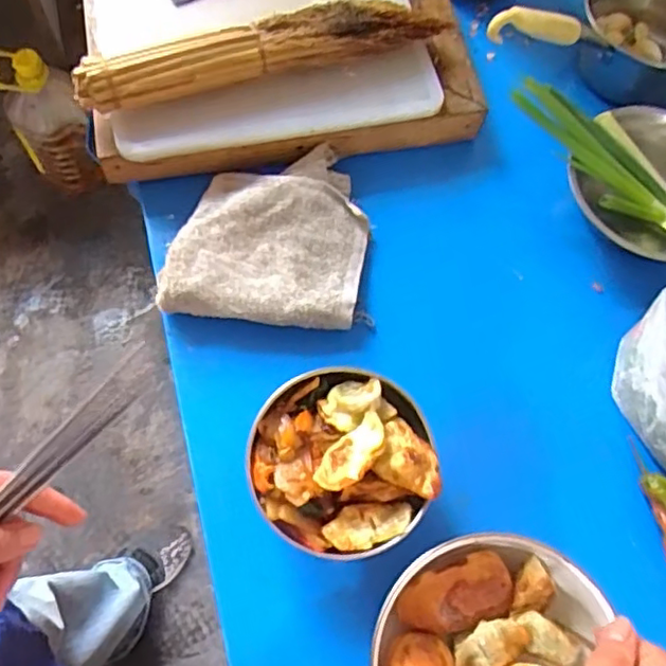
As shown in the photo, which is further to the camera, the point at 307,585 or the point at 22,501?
the point at 307,585

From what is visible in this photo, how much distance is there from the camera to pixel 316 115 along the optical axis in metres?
0.63

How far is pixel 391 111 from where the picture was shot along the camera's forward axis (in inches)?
24.74

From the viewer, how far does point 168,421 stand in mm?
1292

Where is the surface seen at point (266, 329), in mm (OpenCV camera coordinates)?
(-60, -3, 582)

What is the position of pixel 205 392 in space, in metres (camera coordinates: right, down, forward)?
(-0.115, 0.054, 0.590)

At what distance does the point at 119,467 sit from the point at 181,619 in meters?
0.30

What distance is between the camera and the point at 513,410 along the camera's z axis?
2.262 feet

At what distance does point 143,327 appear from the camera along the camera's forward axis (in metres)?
1.36

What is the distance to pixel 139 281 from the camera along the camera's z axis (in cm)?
137.9

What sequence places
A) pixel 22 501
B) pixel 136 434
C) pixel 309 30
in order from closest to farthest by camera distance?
pixel 22 501
pixel 309 30
pixel 136 434

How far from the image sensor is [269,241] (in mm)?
597

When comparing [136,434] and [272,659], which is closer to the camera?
[272,659]

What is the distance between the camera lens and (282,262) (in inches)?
23.24

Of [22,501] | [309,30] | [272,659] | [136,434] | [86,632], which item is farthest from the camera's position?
[136,434]

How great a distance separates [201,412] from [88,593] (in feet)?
1.80

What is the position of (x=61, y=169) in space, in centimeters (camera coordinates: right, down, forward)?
(-59.1, -35.5, 142.5)

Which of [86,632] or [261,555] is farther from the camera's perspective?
[86,632]

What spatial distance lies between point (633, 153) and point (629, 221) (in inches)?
2.79

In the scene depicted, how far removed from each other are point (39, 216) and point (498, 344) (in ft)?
3.80

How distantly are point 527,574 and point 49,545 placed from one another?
38.97 inches

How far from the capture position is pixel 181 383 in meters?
0.59

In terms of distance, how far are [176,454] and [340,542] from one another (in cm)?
85.9
